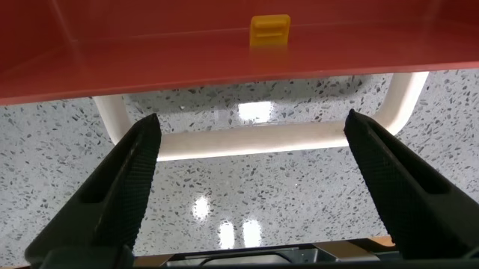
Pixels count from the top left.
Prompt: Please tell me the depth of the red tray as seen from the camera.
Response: The red tray sits about 10.9cm away.

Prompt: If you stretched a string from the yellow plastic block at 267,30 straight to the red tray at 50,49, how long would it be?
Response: That's roughly 9.8cm.

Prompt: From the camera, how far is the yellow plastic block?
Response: About 10.1cm.

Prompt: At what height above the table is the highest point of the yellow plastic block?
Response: Its top is 3.1cm up.

